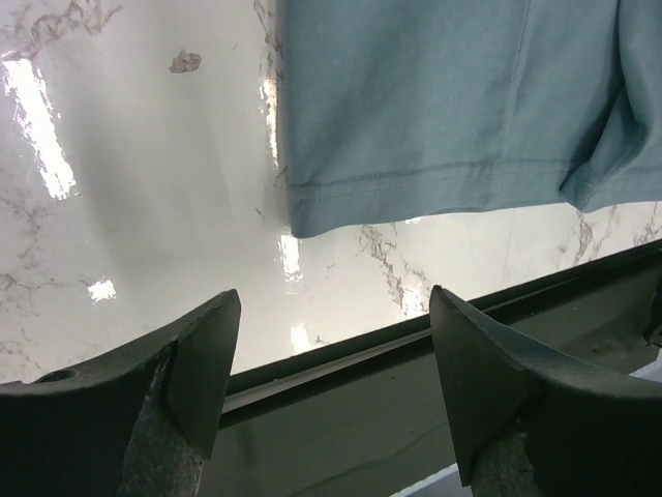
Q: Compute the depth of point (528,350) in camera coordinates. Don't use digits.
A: Nine centimetres.
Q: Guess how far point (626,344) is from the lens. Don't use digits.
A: Thirty-five centimetres.
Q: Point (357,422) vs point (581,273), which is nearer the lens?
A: Point (357,422).
